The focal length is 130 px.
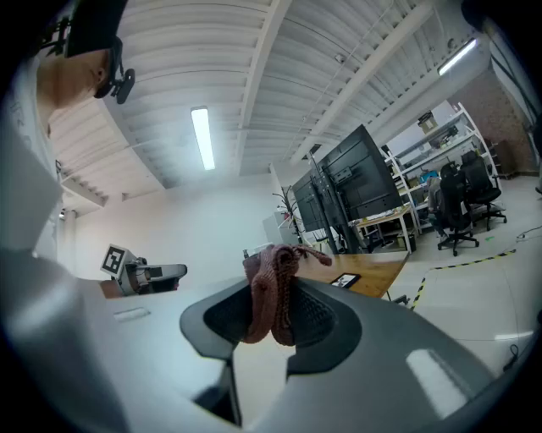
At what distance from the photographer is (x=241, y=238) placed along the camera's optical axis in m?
2.656

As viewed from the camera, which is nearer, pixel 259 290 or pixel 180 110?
pixel 259 290

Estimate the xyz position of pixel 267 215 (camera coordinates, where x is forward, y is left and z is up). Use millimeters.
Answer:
(2992, 138, 9)

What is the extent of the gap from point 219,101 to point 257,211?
221.8 cm

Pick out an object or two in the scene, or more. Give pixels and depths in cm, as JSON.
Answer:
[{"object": "reddish-brown knitted cloth", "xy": [272, 293], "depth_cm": 8.6}]

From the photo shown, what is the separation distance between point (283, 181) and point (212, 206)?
5.958 feet

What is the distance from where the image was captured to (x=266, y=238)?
2.829 metres

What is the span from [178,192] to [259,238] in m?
2.097

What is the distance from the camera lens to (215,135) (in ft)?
6.051

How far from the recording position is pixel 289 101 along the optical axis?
1.605 meters

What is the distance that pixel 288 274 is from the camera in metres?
0.096

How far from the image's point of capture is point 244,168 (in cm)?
302.0

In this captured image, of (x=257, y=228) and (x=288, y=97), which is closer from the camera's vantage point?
(x=288, y=97)

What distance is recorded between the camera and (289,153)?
304.5 centimetres

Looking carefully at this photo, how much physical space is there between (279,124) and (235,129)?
0.877m

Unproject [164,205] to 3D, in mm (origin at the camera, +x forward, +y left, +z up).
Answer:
(2257, 2321, 227)

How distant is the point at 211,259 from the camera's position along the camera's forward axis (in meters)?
2.335

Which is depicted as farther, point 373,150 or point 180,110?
point 180,110
